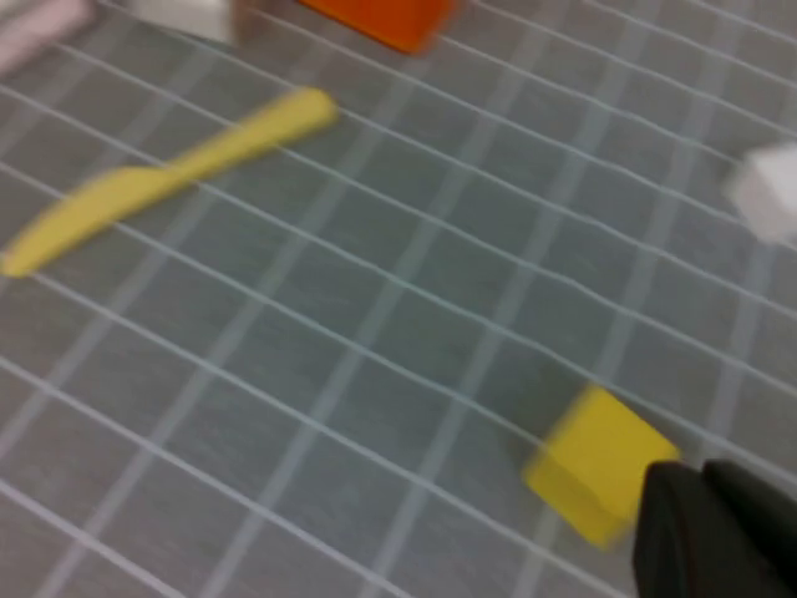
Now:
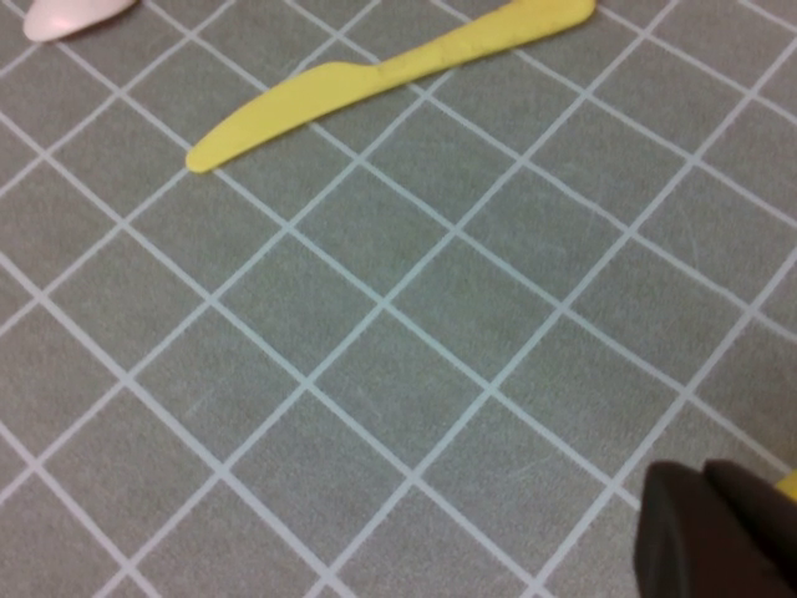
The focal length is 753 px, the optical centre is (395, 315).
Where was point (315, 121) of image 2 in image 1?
[119, 221]
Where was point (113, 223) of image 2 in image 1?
out of view
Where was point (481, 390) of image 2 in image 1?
[308, 427]
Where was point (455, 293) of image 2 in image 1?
[271, 351]
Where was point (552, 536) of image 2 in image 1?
[384, 532]
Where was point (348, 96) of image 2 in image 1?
[147, 197]
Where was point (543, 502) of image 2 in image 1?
[373, 507]
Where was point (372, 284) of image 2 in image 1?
[198, 354]
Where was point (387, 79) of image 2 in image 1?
[177, 179]
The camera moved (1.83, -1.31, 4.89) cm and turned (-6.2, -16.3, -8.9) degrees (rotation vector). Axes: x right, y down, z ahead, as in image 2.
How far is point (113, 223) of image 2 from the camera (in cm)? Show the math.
Same point in image 1: out of view, so can't triangulate
Estimated depth ≈ 28.8 cm
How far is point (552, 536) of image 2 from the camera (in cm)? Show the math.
Same point in image 1: (384, 532)
Lens distortion: small
Corrected for the turn = (384, 532) rotated by (6.2, 16.3, 8.9) degrees = (572, 464)
Disparity in y = 464 - 536 = -72 px
Pixels from centre = 464 - 315 = 149 px
Depth = (focal length × move down - pixels from centre × move ahead) / disparity = (753 × (-1.31) - 149 × 4.89) / (-72) = (-986.43 - 728.61) / (-72) = -1715.04 / (-72) = 23.8 cm
